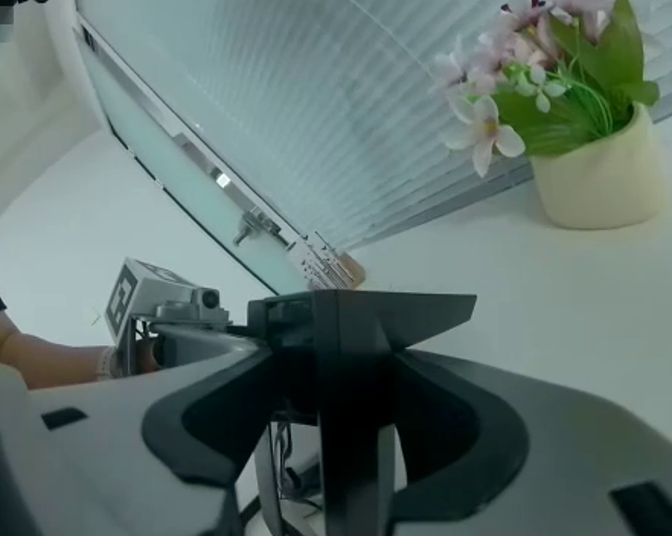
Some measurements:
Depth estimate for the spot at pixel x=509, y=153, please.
11.8 centimetres.

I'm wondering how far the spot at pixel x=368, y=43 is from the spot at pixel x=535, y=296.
35.8 centimetres.

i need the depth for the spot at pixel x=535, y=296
17.1 centimetres.

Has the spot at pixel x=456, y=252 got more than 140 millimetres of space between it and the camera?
Yes.

